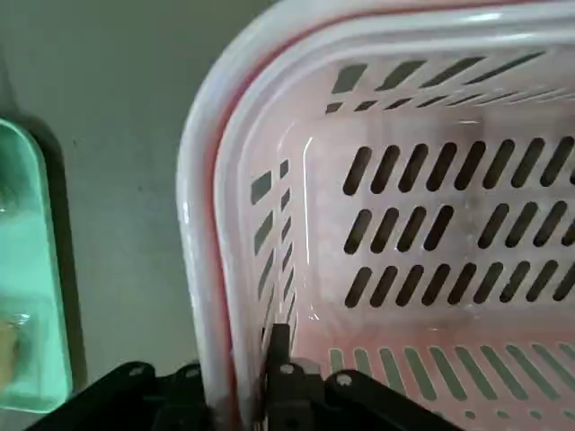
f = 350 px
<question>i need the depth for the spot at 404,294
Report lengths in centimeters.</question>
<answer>approx. 24.8 centimeters</answer>
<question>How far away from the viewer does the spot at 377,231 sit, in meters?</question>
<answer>approx. 0.240 meters</answer>
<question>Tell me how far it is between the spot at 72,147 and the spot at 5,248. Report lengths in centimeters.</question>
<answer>approx. 11.1 centimeters</answer>
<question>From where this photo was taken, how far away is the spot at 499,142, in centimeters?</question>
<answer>approx. 21.7 centimeters</answer>
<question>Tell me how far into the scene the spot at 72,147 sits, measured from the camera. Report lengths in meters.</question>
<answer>approx. 0.271 meters</answer>
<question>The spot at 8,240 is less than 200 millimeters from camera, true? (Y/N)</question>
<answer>N</answer>
